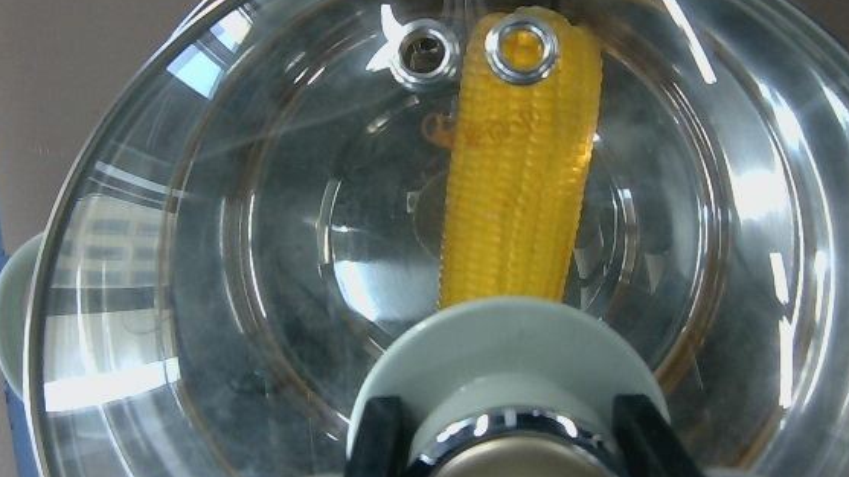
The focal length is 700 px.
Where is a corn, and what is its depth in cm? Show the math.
Location: (523, 136)
Endpoints: (452, 152), (586, 171)
Size in the image = √((586 - 452)² + (171 - 152)²) = 135 px
Real size ≈ 4.8 cm
Depth = focal length · real size / size in the image = 700 · 4.8 / 135 = 24.9 cm
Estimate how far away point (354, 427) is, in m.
0.151
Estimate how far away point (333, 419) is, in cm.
28.2
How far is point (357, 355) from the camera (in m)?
0.296
